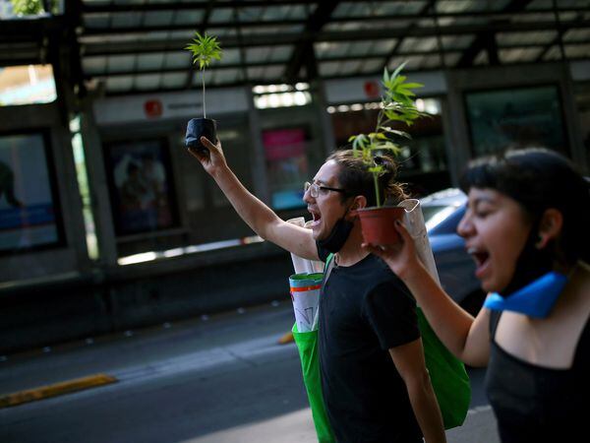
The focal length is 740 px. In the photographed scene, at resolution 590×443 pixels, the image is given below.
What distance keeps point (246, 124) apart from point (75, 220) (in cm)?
351

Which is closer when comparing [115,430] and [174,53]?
[115,430]

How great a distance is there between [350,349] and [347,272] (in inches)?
10.1

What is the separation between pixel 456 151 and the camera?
14977mm

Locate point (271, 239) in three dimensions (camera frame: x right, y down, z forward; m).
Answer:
(-0.10, 0.08, 3.11)

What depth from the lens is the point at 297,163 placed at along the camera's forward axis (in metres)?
13.8

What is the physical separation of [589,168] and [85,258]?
37.7 feet

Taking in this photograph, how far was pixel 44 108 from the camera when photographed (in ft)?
38.0

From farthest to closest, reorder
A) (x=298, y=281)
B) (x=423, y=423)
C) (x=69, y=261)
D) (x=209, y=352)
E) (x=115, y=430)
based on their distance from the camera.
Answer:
(x=69, y=261) → (x=209, y=352) → (x=115, y=430) → (x=298, y=281) → (x=423, y=423)

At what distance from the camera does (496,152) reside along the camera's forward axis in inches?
66.0

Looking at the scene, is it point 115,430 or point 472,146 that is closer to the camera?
point 115,430

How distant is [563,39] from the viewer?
16344 millimetres

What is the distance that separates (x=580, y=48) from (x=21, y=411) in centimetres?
1441

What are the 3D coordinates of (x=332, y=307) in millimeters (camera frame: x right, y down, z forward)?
(123, 280, 2393)

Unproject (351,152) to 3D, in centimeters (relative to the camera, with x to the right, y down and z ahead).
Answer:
(19, -23, 249)

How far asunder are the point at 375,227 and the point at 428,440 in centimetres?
80

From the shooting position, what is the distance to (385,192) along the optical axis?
2613mm

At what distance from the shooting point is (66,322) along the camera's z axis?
1111 centimetres

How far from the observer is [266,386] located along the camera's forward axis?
6902 mm

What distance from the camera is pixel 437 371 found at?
8.06 feet

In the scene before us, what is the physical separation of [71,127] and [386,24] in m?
6.27

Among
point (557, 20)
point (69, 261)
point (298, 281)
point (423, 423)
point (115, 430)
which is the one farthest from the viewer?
point (557, 20)

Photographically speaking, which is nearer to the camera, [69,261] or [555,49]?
[69,261]
